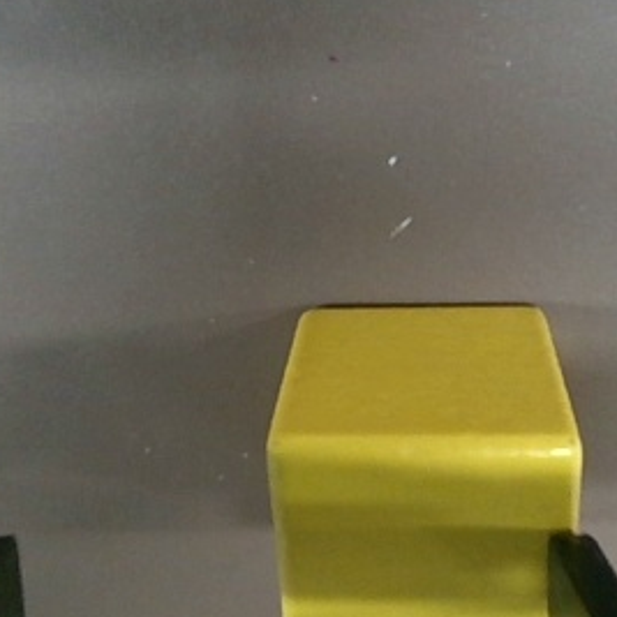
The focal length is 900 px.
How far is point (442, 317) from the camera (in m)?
0.185
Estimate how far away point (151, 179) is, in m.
0.185
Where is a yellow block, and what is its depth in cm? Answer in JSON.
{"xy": [424, 444], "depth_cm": 14.8}
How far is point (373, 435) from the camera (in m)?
0.149
